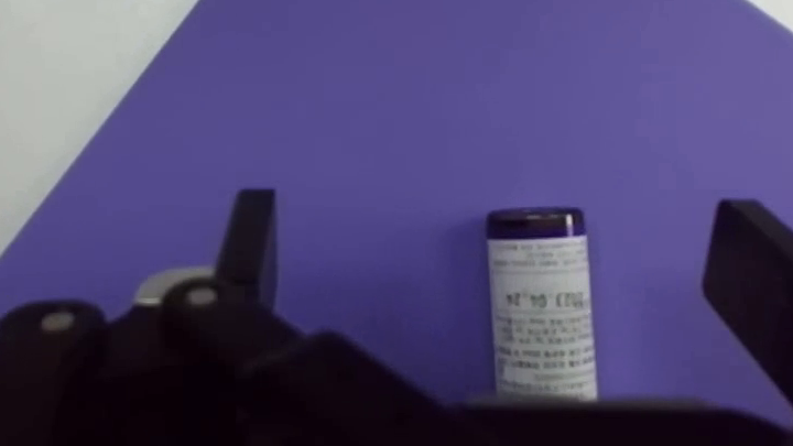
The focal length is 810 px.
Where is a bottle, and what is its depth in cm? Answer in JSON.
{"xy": [543, 314], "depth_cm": 18.8}
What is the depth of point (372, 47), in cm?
21.9
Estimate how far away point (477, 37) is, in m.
0.219
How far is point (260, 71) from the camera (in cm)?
21.9
